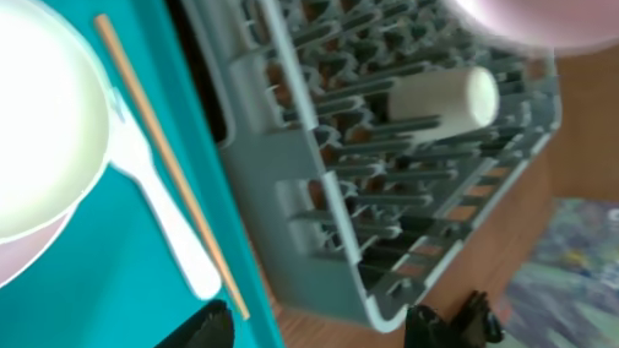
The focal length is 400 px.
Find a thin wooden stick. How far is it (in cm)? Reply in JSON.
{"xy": [102, 22], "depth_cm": 24.7}
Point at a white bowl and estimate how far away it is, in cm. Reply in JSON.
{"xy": [20, 96], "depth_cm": 21.7}
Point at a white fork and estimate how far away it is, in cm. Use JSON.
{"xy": [129, 153], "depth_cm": 25.5}
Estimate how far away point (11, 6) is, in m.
0.21
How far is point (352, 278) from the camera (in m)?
0.27
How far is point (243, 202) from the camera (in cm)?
31.2
